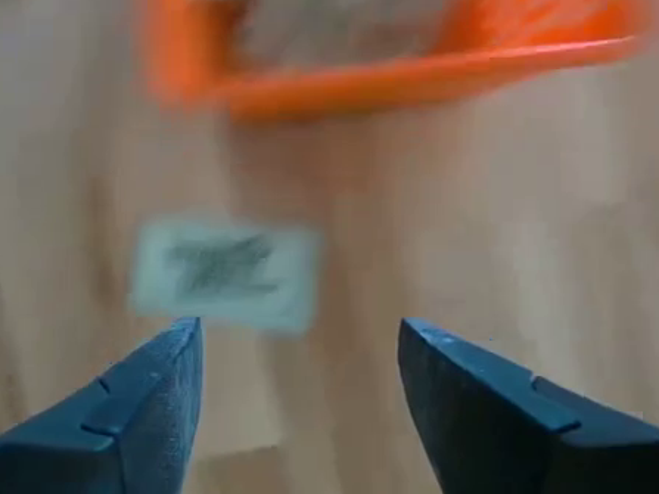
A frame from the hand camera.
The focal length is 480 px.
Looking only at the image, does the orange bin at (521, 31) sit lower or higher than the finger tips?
Higher.
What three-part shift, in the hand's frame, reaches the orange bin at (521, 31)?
Right 6.9 centimetres; up 6.8 centimetres; forward 6.3 centimetres.
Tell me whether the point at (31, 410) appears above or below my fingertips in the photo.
Below.
